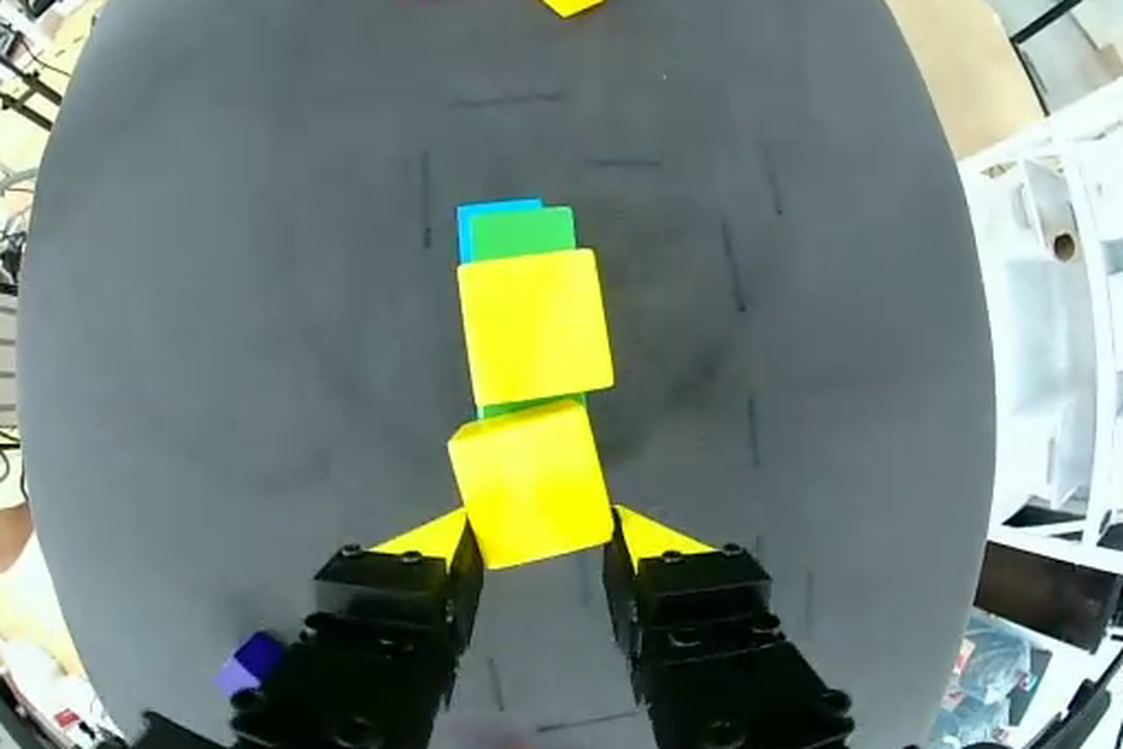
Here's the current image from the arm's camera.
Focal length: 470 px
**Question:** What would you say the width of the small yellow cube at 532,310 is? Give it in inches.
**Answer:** About 1.1 in.

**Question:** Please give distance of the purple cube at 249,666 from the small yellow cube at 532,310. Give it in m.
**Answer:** Roughly 0.207 m in a straight line.

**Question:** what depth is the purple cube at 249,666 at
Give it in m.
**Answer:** Maybe 0.136 m.

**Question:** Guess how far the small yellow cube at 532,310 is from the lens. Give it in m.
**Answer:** 0.097 m, roughly.

